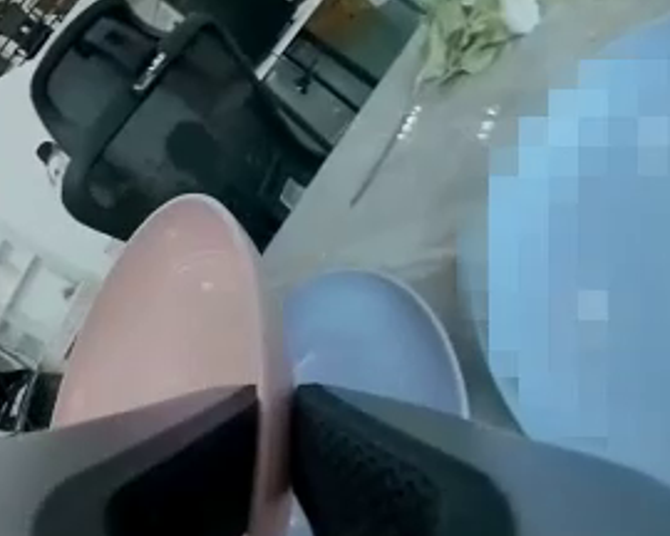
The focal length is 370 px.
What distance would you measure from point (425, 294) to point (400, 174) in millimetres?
131

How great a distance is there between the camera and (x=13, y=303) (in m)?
2.70

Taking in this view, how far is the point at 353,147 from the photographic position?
0.43 m

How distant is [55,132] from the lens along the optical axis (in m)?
0.49

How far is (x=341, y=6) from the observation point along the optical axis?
10.503ft

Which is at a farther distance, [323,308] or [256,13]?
[256,13]

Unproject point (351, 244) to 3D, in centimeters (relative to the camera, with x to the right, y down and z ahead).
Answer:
(1.5, -2.2, 35.3)

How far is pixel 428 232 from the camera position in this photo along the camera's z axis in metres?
0.29

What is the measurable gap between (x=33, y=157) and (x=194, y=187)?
10.186 feet

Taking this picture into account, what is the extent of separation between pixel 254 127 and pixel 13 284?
11.001ft

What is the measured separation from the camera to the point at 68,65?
45.2 centimetres

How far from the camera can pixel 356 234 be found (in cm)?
35.4

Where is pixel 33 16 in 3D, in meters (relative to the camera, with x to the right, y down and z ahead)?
(-3.778, -3.086, 3.088)

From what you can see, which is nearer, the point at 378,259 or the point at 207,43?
the point at 378,259

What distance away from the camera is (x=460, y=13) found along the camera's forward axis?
28.2 centimetres

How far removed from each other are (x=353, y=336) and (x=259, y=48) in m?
1.37

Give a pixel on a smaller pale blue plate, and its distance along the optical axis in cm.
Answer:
[356, 333], 27.1 cm

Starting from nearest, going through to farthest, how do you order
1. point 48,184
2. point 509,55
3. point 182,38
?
point 509,55 < point 182,38 < point 48,184
